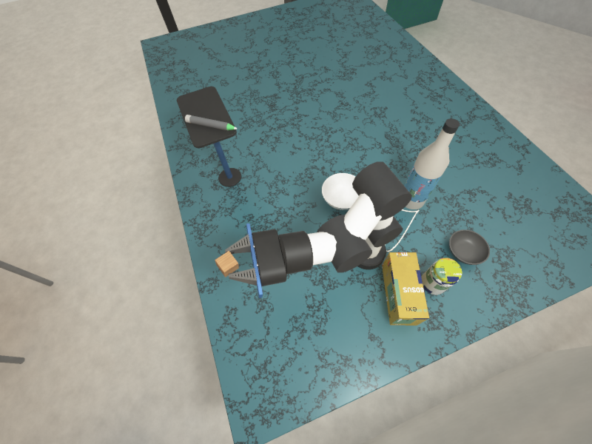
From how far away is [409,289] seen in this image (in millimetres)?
677

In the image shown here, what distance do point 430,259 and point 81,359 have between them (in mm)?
1612

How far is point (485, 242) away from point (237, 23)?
150.2cm

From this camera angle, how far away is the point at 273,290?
2.573 feet

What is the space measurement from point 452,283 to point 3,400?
6.323 ft

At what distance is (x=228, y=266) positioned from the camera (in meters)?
0.480

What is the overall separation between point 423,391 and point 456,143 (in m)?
1.035

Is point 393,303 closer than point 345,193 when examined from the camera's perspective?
Yes

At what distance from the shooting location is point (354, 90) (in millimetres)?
1171

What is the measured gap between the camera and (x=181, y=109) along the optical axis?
765mm

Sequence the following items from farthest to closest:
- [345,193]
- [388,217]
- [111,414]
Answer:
[111,414]
[345,193]
[388,217]

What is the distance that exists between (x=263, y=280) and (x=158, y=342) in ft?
3.988

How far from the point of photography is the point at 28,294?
5.113 ft

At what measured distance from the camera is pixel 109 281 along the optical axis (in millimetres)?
1572

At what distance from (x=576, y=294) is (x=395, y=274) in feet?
4.458

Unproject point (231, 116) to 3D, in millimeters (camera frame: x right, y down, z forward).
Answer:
(-250, -411, 1132)

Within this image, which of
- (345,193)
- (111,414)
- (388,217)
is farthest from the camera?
(111,414)

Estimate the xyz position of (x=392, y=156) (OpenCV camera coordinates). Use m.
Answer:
(0.330, -0.224, 0.993)

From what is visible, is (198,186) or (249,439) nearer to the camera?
(249,439)

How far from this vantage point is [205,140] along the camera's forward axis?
0.704 m

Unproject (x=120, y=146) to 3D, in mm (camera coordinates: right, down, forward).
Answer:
(-1251, -542, 2075)

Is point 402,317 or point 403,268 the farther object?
point 403,268

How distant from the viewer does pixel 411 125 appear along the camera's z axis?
106.0 cm
